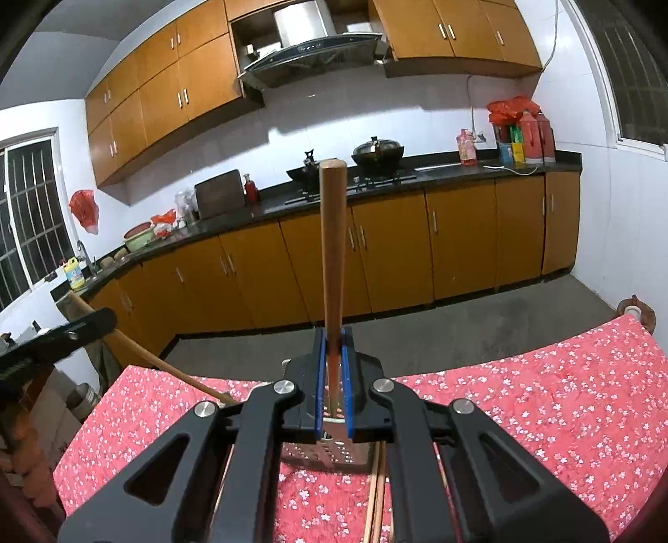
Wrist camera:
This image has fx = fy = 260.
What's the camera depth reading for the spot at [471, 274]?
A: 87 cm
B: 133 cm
B
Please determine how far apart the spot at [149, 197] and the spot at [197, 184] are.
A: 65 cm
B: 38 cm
A
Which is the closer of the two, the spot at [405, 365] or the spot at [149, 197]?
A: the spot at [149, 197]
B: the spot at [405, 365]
B
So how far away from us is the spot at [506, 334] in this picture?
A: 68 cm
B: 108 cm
B
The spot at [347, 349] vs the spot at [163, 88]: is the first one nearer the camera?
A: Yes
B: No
A
